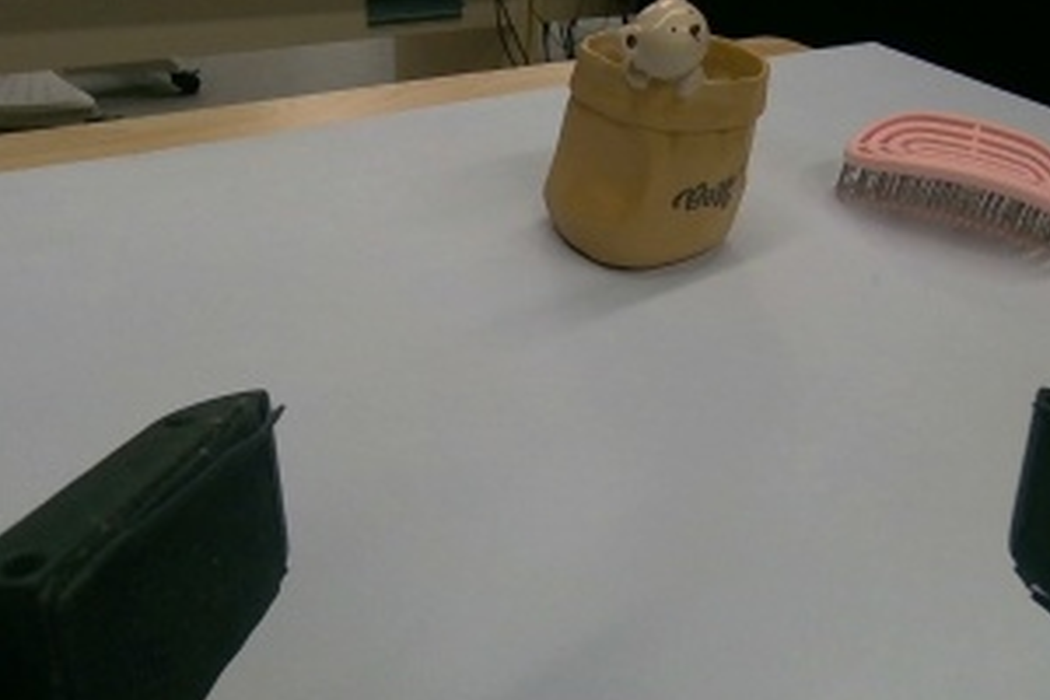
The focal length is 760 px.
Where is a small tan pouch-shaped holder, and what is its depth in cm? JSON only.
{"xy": [645, 180], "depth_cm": 28.8}
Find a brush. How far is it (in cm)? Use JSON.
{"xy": [946, 169], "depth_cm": 36.1}
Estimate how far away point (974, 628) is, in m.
0.195
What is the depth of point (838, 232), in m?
0.366
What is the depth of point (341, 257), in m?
0.300
